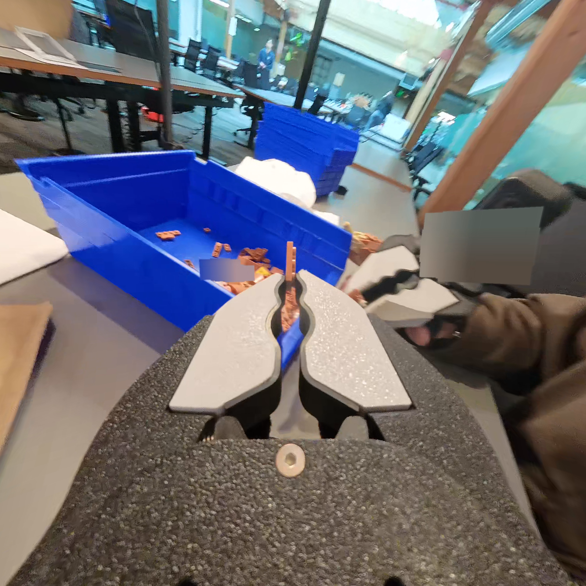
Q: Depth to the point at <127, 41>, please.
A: 214.6 cm.
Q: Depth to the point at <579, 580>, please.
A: 19.3 cm.
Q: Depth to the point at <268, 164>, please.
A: 65.8 cm.
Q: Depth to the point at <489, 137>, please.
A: 126.7 cm.
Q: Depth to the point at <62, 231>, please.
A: 26.0 cm.
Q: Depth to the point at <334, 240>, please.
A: 34.3 cm.
